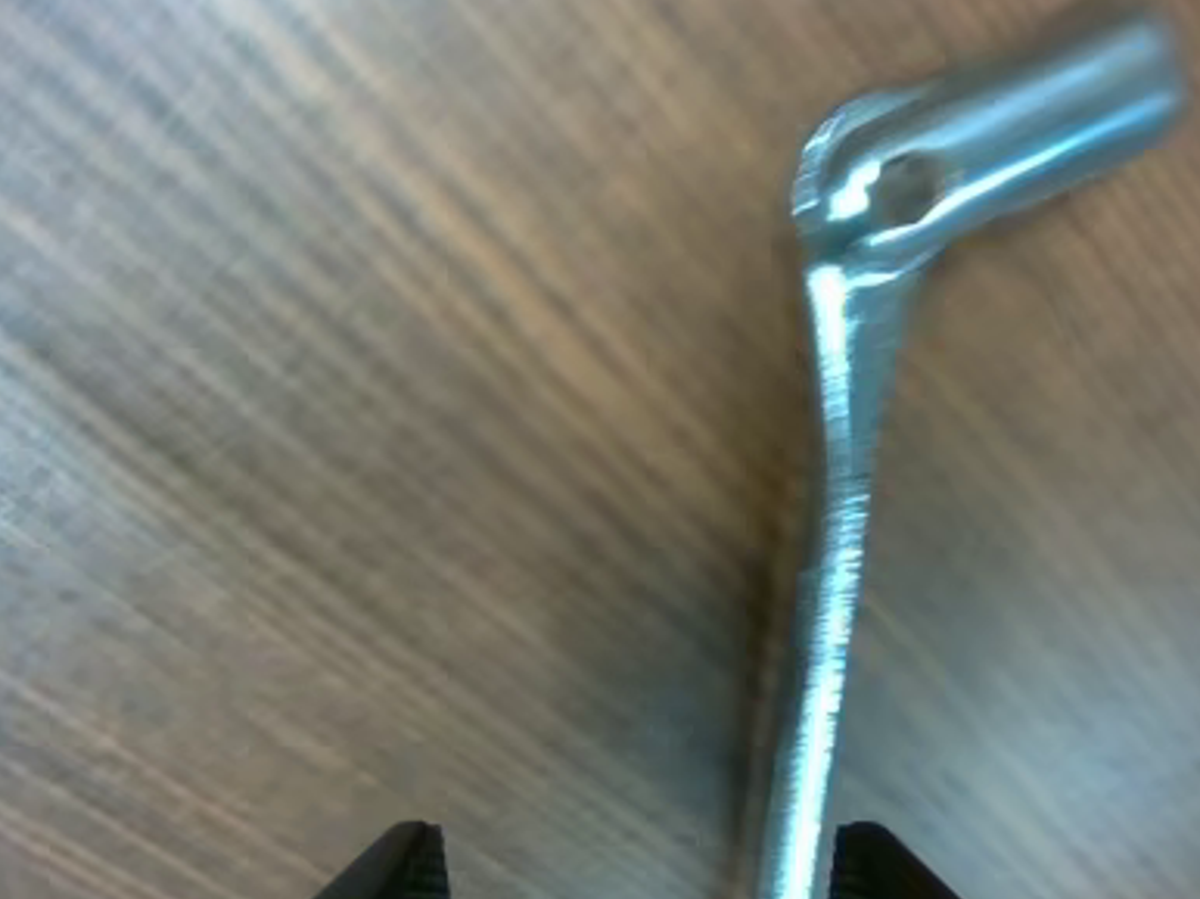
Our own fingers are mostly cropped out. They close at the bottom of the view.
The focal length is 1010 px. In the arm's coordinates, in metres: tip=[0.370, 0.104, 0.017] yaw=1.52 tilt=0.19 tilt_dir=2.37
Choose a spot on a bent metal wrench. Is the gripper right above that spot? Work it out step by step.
Bent metal wrench: pixel (831, 577)
Where the gripper would land: (609, 714)
Error right in the picture ≈ 0.026 m
Error up in the picture ≈ 0.017 m
Picture right, in the arm's axes = (cos(yaw), sin(yaw)) = (cos(1.52), sin(1.52)) = (0.051, 0.999)
Picture up, in the arm's axes = (-sin(yaw), cos(yaw)) = (-0.999, 0.051)
Move = error right * picture right + error up * picture up = 0.026 * (0.051, 0.999) + 0.017 * (-0.999, 0.051) = (-0.016, 0.027) m
New position = tip + move = (0.370, 0.104) + (-0.016, 0.027) = (0.354, 0.131) m
Distance to move = sqrt((-0.016)^2 + 0.027^2) = 0.031 m
Lined up (within 0.02 m)? 0.031 >= 0.02, so no
